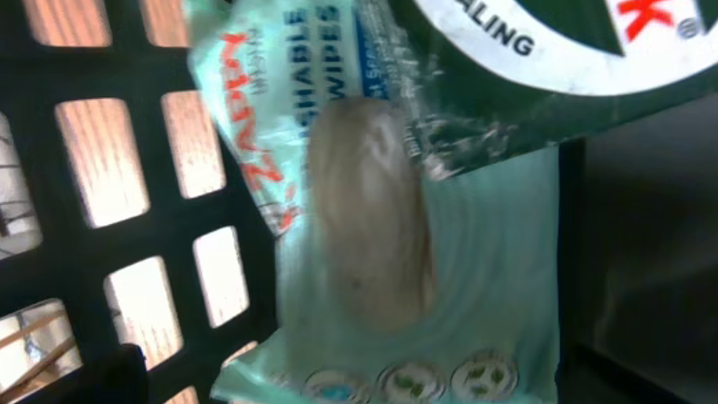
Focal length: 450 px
Between the spot at pixel (215,143) and the spot at pixel (491,301), the one lying at greater depth is the spot at pixel (215,143).
The distance between the lens and the spot at pixel (201,205) is 0.108 m.
Measured from the camera, the spot at pixel (542,330) is 0.093 m away.
From the lens, the spot at pixel (622,330) is about 0.100 m away.
The depth at the spot at pixel (715,265) is 0.090 m.
